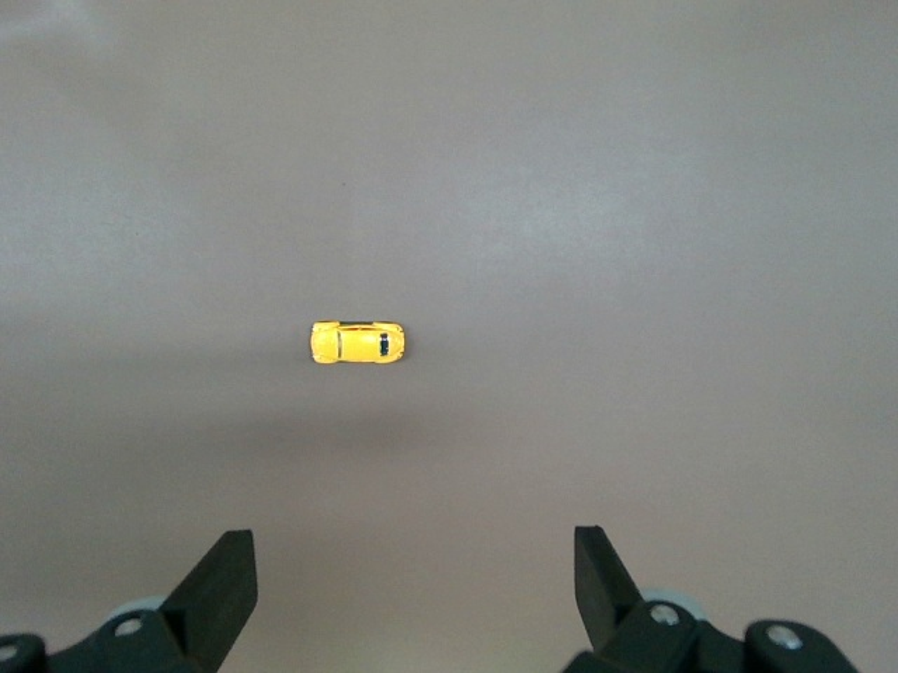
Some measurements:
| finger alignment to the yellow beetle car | left by 85 mm, up by 4 mm |
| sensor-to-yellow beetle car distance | 589 mm |
